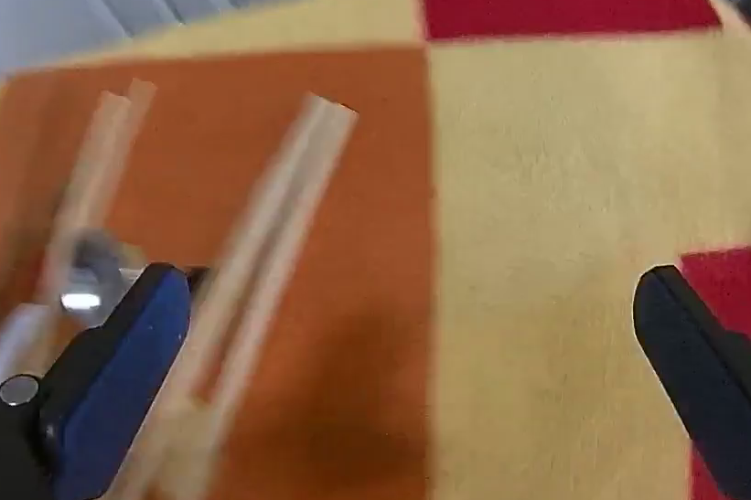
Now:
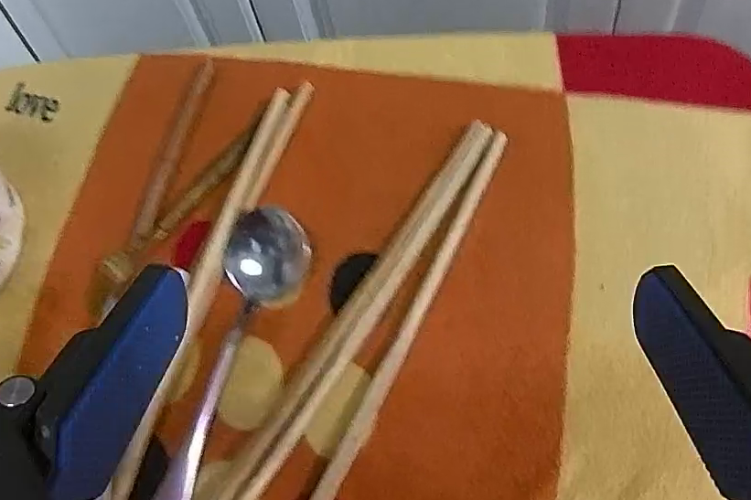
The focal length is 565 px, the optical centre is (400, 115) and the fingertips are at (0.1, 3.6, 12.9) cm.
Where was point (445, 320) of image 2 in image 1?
[291, 335]
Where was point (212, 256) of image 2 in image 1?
[58, 289]
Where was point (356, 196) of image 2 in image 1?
[199, 202]
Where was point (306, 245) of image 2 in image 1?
[134, 267]
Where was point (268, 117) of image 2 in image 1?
[108, 128]
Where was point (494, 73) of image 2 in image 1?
[345, 35]
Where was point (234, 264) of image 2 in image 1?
[69, 298]
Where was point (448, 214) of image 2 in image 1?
[284, 211]
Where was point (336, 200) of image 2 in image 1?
[177, 209]
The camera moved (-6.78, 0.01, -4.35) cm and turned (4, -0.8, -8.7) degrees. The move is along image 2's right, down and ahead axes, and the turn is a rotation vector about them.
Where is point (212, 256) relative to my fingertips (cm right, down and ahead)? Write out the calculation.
Same point in image 1: (58, 289)
Lens distortion: too large to triangulate
Depth by eye ≈ 24.2 cm
Right of the camera ≈ -8.6 cm
Down from the camera ≈ 6.4 cm
From the fingertips = (right, down, depth) − fingertips = (-8.6, 6.4, 24.2) − (0.1, 3.6, 12.9) = (-8.7, 2.8, 11.3) cm
Between the fingers? no
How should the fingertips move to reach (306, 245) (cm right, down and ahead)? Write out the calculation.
Same point in image 1: (134, 267)
Lens distortion: too large to triangulate
Depth by eye ≈ 23.7 cm
Right of the camera ≈ -4.1 cm
Down from the camera ≈ 5.6 cm
From the fingertips = (right, down, depth) − fingertips = (-4.1, 5.6, 23.7) − (0.1, 3.6, 12.9) = (-4.2, 2.0, 10.8) cm
Between the fingers? no
